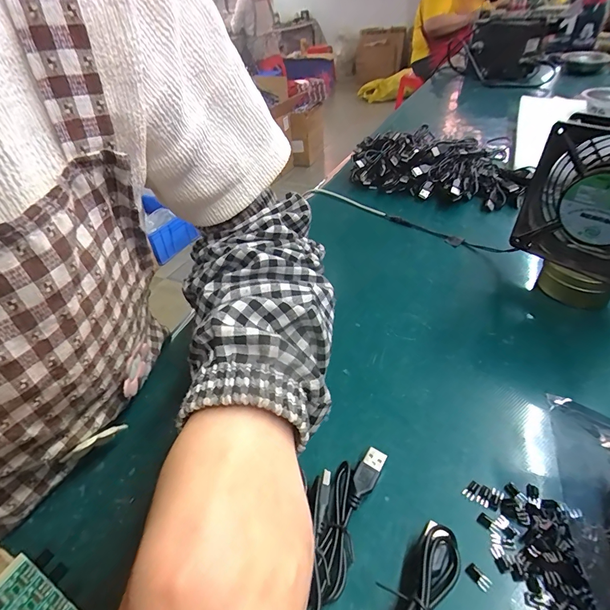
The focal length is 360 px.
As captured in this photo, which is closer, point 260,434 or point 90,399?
point 260,434

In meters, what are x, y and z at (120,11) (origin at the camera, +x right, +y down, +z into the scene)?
(-0.083, -0.131, 0.162)

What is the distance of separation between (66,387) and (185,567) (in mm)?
112

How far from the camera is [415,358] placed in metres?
0.308

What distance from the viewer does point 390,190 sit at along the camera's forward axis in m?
0.544

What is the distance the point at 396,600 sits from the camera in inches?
7.40

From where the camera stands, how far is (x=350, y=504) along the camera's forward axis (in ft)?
0.713

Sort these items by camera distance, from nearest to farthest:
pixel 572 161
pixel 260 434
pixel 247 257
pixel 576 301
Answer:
pixel 260 434, pixel 247 257, pixel 572 161, pixel 576 301

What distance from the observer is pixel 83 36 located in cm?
15.3

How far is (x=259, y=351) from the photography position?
0.190 meters

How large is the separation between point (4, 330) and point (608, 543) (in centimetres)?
30.9

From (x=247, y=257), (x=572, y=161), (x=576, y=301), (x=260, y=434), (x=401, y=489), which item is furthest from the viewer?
(x=576, y=301)

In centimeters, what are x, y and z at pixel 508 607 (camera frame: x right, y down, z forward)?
(10.3, 15.4, 18.4)

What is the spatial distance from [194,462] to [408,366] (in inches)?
8.09

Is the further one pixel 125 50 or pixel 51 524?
pixel 51 524

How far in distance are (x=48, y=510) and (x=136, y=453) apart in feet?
0.183

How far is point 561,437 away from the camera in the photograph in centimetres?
22.1

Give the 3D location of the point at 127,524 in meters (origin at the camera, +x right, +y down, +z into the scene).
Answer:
(-0.108, 0.134, 0.222)

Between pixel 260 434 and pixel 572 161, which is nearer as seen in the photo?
pixel 260 434

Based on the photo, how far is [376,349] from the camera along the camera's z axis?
12.58 inches

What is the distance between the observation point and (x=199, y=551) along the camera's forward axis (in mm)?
118

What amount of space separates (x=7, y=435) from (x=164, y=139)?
17.2cm

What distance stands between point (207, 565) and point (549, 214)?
1.335 feet
